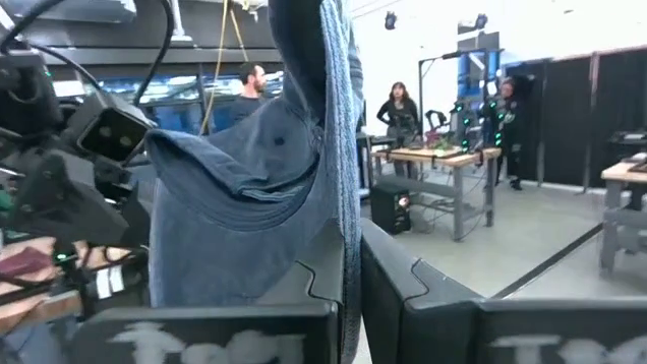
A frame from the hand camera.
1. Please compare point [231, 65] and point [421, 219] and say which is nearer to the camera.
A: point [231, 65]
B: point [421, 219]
B: point [421, 219]
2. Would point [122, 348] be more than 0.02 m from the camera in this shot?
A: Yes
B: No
A: Yes
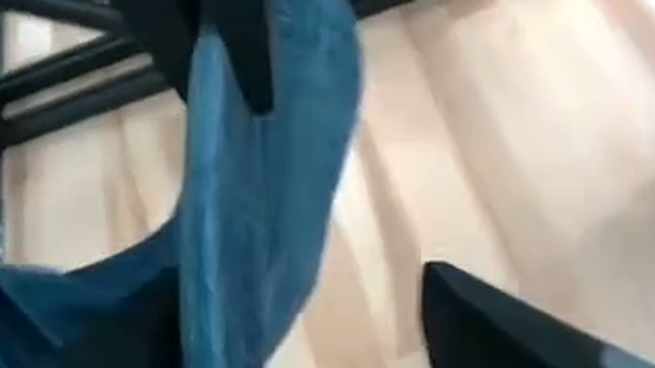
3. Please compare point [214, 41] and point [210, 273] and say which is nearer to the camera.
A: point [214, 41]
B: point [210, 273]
B: point [210, 273]
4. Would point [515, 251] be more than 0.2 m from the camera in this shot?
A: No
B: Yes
B: Yes
